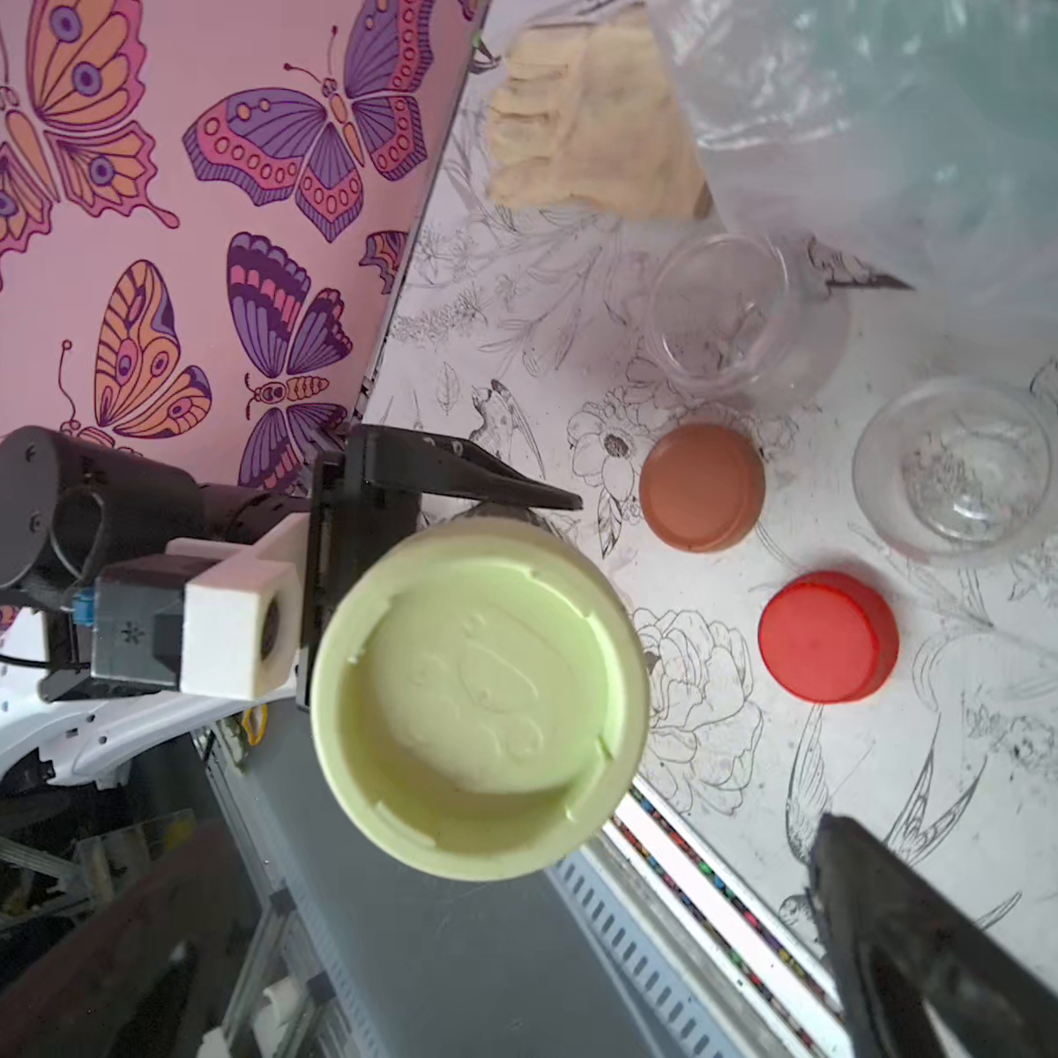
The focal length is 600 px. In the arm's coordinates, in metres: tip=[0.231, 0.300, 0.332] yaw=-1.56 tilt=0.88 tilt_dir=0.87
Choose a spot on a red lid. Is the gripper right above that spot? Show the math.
Red lid: at (826, 626)
Spot straight below the gripper: (910, 649)
Gap right in the picture ≈ -0.035 m
Gap up in the picture ≈ 0.012 m
Picture right, in the arm's axes = (cos(yaw), sin(yaw)) = (cos(-1.56), sin(-1.56)) = (0.011, -1.000)
Picture up, in the arm's axes = (-sin(yaw), cos(yaw)) = (1.000, 0.011)
Move = gap right × picture right + gap up × picture up = -0.035 × (0.011, -1.000) + 0.012 × (1.000, 0.011) = (0.012, 0.035) m
Goal = tip + move = (0.231, 0.300) + (0.012, 0.035) = (0.243, 0.335) m
Length of the move = √(0.012² + 0.035²) = 0.037 m
Lined up (within 0.02 m)? 0.037 ≥ 0.02, so no
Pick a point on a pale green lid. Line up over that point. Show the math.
Pale green lid: at (479, 677)
Spot straight below the gripper: (910, 649)
Gap right in the picture ≈ -0.046 m
Gap up in the picture ≈ 0.017 m (as if seen from straight overhead; perspective puts the point's pixel below the landing spot)
Picture right, in the arm's axes = (cos(yaw), sin(yaw)) = (cos(-1.56), sin(-1.56)) = (0.011, -1.000)
Picture up, in the arm's axes = (-sin(yaw), cos(yaw)) = (1.000, 0.011)
Move = gap right × picture right + gap up × picture up = -0.046 × (0.011, -1.000) + 0.017 × (1.000, 0.011) = (0.016, 0.046) m
Goal = tip + move = (0.231, 0.300) + (0.016, 0.046) = (0.247, 0.346) m
Length of the move = √(0.016² + 0.046²) = 0.049 m
Already lined up (within 0.02 m)? 0.049 ≥ 0.02, so no
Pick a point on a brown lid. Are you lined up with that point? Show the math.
Brown lid: at (703, 472)
Spot straight below the gripper: (910, 649)
Gap right in the picture ≈ -0.111 m
Gap up in the picture ≈ 0.101 m
Picture right, in the arm's axes = (cos(yaw), sin(yaw)) = (cos(-1.56), sin(-1.56)) = (0.011, -1.000)
Picture up, in the arm's axes = (-sin(yaw), cos(yaw)) = (1.000, 0.011)
Move = gap right × picture right + gap up × picture up = -0.111 × (0.011, -1.000) + 0.101 × (1.000, 0.011) = (0.100, 0.112) m
Goal = tip + move = (0.231, 0.300) + (0.100, 0.112) = (0.331, 0.412) m
Length of the move = √(0.100² + 0.112²) = 0.150 m
Lined up (within 0.02 m)? 0.150 ≥ 0.02, so no
